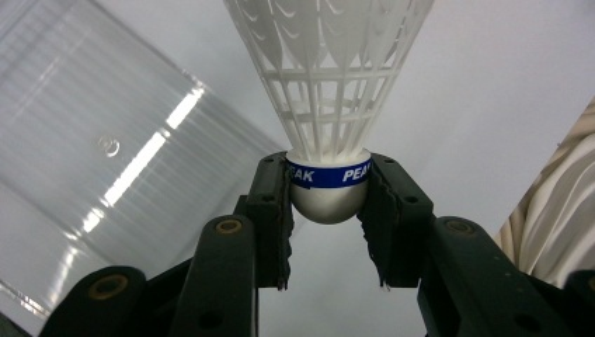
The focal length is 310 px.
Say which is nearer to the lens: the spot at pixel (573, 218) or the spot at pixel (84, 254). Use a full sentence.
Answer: Checking the spot at pixel (573, 218) against the spot at pixel (84, 254), the one with less depth is the spot at pixel (84, 254).
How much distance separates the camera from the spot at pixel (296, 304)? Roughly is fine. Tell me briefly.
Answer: The depth of the spot at pixel (296, 304) is 25 cm.
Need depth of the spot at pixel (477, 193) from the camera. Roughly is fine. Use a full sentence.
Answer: Along the camera's viewing axis, the spot at pixel (477, 193) is 27 cm out.
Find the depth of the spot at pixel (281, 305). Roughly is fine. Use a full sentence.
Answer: Seen from the camera, the spot at pixel (281, 305) lies at a depth of 25 cm.
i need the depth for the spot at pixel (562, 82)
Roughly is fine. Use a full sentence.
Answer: Judging by eye, the spot at pixel (562, 82) is 28 cm from the camera.
